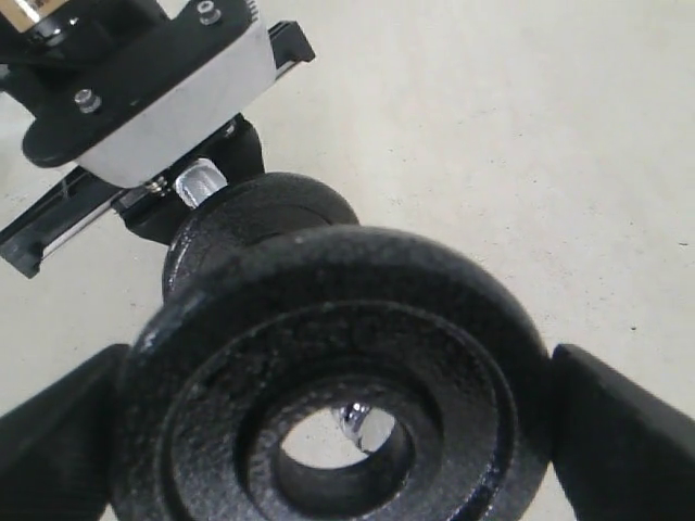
Q: What is the distance between the camera and the surface at (577, 399) (m)? Round it. Digits only.
A: 0.10
Q: Tell me if the surface at (354, 304) is nearer to the camera than 0.05 metres.
A: No
Q: Find the depth of the surface at (588, 306). (Unit: m) Round it. Digits only.
A: 0.31
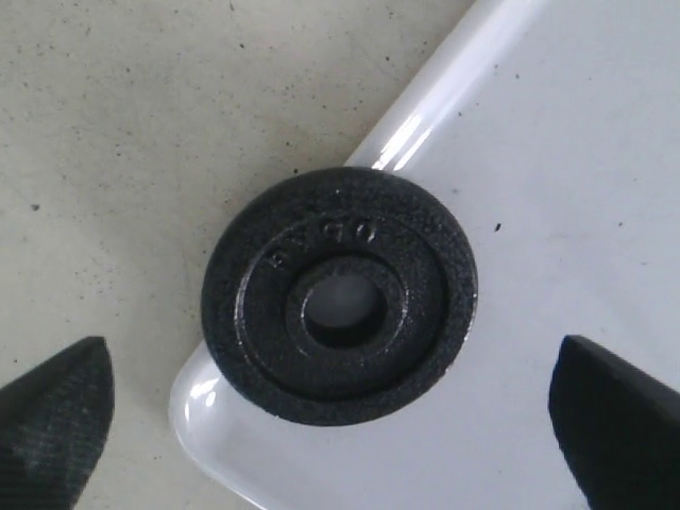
Q: What is the distance between the camera and the surface at (651, 143) (m)? Round it. Digits only.
A: 0.18
Q: Tell me if the surface at (538, 394) is nearer to the camera than 0.13 metres.
A: No
Q: Find the depth of the surface at (646, 172). (Unit: m) Round it. Digits only.
A: 0.18
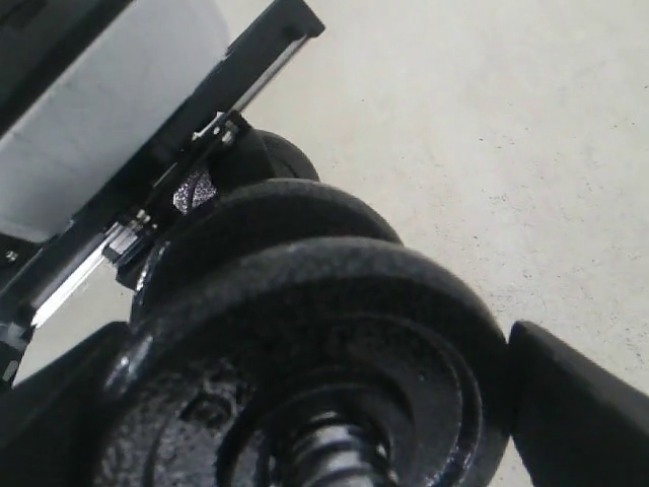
Q: What is the distance between the camera and the surface at (590, 73) (m)? Round it. Digits only.
A: 0.32
Q: Tell me if the surface at (615, 24) is nearer to the camera than 0.7 metres.
A: Yes
Q: Find the depth of the surface at (557, 22). (Unit: m) Round it. Digits only.
A: 0.37
